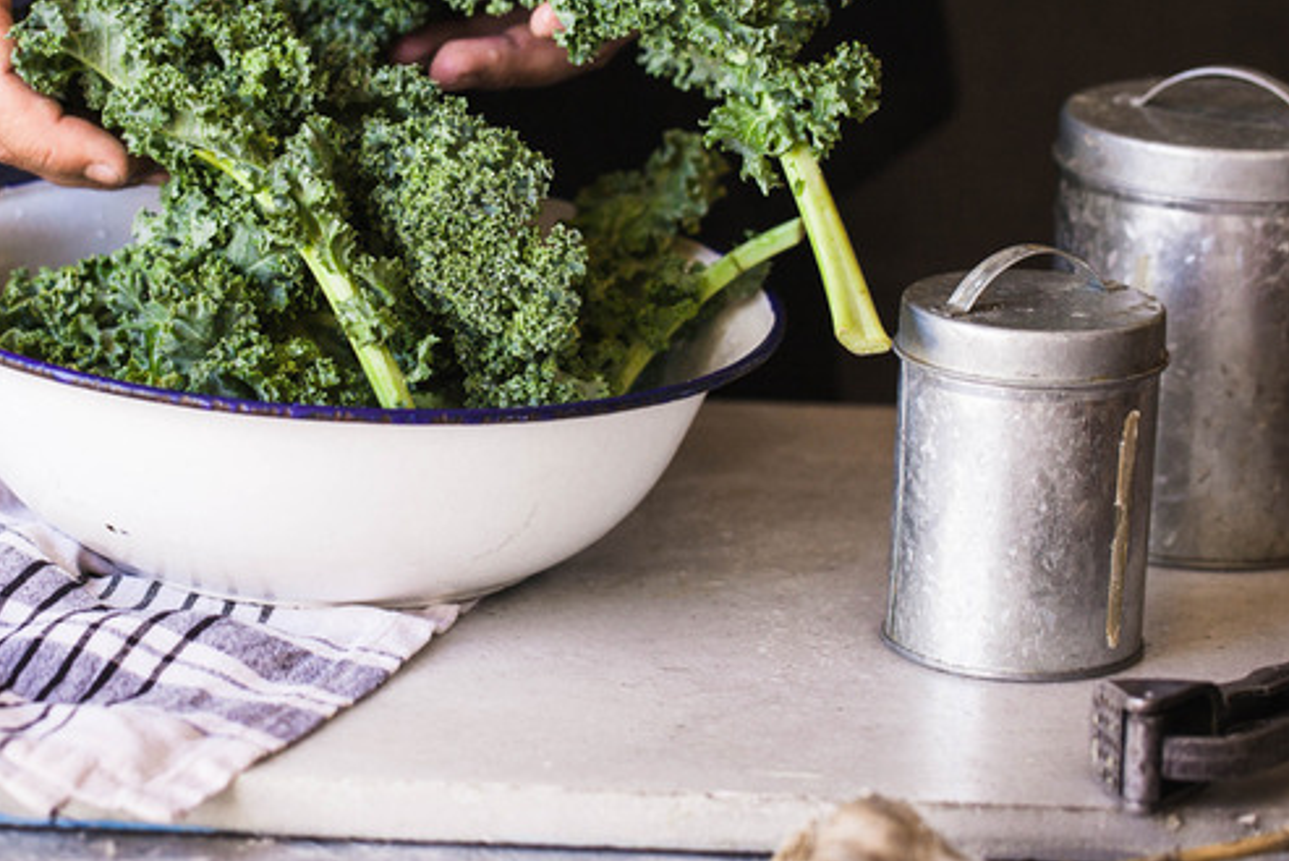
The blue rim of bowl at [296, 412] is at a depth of 101.8 cm.
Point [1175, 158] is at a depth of 114.7 cm.
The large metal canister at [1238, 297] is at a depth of 115.2 cm.
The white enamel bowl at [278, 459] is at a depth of 103.9 cm.
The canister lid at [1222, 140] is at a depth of 115.8 cm.
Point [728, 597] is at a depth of 113.2 cm.
